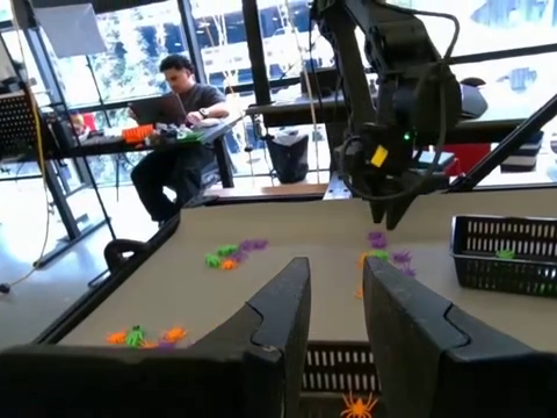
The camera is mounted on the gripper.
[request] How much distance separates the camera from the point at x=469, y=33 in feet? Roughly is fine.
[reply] 8 ft
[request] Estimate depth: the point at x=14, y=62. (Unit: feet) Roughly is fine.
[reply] 9 ft
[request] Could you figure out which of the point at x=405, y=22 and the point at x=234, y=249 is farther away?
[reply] The point at x=234, y=249
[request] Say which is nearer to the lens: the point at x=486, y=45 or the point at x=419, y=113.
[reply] The point at x=419, y=113
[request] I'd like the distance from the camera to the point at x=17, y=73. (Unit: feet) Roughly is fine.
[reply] 9 ft
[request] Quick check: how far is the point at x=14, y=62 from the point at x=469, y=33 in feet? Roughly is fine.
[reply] 11 ft
